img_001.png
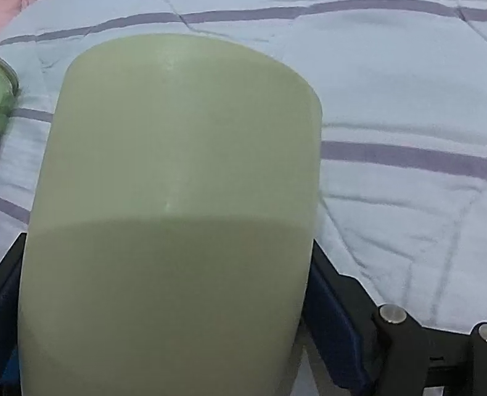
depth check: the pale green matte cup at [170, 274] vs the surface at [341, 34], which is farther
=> The surface at [341, 34].
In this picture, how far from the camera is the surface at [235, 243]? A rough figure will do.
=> ~8 cm.
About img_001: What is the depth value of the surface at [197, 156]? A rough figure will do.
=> ~8 cm.
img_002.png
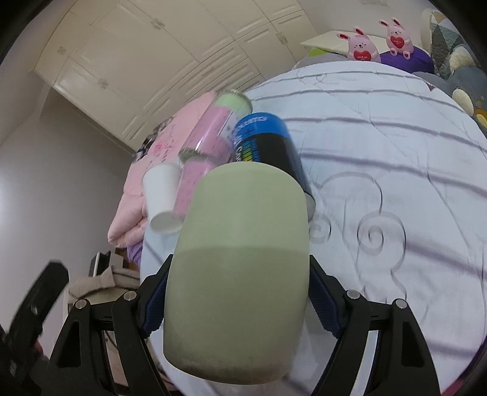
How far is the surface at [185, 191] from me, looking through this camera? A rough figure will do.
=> ~19 cm.
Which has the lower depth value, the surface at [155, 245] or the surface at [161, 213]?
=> The surface at [161, 213].
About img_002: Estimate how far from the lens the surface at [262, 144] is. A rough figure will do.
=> ~15 cm.
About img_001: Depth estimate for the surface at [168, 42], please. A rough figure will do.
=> ~8 cm.
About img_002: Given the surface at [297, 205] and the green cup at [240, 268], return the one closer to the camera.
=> The green cup at [240, 268].
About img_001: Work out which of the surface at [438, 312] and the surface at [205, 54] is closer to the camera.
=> The surface at [205, 54].
